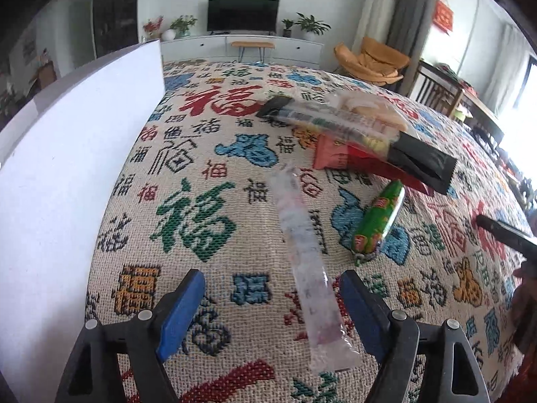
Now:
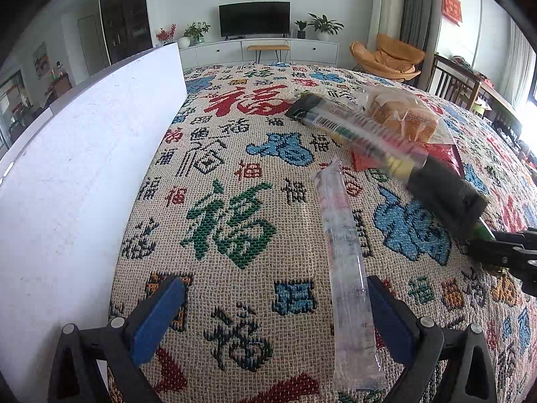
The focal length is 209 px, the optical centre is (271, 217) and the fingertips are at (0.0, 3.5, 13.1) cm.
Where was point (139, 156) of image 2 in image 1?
[115, 153]
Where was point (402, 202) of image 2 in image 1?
[362, 203]
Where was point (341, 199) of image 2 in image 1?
[299, 200]
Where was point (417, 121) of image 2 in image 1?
[384, 126]
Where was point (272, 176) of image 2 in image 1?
[236, 176]
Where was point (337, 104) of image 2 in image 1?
[309, 107]
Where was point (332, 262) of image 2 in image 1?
[294, 258]
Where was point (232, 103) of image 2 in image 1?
[206, 103]
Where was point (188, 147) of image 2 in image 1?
[161, 146]
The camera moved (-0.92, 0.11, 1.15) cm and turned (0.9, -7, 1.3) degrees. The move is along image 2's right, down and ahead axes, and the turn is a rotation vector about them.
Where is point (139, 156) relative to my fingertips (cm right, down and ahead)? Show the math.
In image 1: (115, 153)
Lens distortion: too large to triangulate
Depth ≈ 15.1 cm
Right of the camera ≈ -11.6 cm
Down from the camera ≈ -5.4 cm
Offset = (right, down, depth) - fingertips = (-11.6, -5.4, 15.1) - (0.0, 3.5, 13.1) = (-11.6, -8.9, 2.0) cm
Between the fingers? no
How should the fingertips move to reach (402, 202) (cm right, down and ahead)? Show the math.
In image 1: (362, 203)
Lens distortion: too large to triangulate
Depth ≈ 14.7 cm
Right of the camera ≈ 10.9 cm
Down from the camera ≈ -1.3 cm
Offset = (right, down, depth) - fingertips = (10.9, -1.3, 14.7) - (0.0, 3.5, 13.1) = (10.9, -4.8, 1.6) cm
Between the fingers? no
